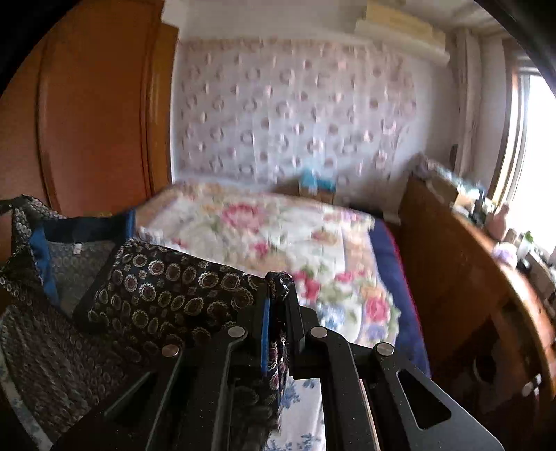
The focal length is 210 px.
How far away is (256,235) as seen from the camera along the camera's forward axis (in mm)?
1067

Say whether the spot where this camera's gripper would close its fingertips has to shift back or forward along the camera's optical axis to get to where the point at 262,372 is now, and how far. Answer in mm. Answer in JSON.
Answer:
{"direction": "back", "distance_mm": 66}

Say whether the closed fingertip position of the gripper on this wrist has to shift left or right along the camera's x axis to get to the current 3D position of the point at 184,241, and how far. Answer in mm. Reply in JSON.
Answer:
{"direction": "left", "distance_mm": 426}

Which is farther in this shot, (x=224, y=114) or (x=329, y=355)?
(x=224, y=114)

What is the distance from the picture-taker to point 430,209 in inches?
52.61

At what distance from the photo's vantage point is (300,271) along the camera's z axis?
2.912 feet

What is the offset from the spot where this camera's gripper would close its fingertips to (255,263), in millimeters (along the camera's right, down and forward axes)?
(-85, 70, 763)

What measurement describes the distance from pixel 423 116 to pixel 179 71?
245.2cm

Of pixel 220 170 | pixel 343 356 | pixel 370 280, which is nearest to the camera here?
pixel 343 356

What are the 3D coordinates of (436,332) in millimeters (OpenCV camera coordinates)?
(992, 588, 963)

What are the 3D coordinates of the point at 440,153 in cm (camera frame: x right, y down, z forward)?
(162.0, -82.8, 155.2)

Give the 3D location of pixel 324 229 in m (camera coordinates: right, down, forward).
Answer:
(0.272, -0.045, 1.187)

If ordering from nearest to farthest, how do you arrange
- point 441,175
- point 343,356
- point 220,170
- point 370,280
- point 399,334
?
point 343,356, point 399,334, point 370,280, point 441,175, point 220,170

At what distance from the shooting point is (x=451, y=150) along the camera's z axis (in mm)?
1403

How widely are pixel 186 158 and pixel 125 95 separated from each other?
1.34 metres

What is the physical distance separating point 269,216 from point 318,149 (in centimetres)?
101.5

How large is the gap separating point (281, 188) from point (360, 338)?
1715 millimetres

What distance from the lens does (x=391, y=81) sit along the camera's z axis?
1.33 m

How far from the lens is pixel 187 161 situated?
2.12 meters

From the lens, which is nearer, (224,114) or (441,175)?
(441,175)

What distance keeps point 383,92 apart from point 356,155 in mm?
680

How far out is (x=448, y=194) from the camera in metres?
1.14

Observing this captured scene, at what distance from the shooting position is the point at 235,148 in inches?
77.62

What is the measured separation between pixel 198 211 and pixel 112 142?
0.67m

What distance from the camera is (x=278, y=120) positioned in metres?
1.77

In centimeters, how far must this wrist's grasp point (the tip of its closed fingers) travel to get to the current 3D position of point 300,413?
23.2

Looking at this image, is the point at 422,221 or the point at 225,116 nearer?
the point at 422,221
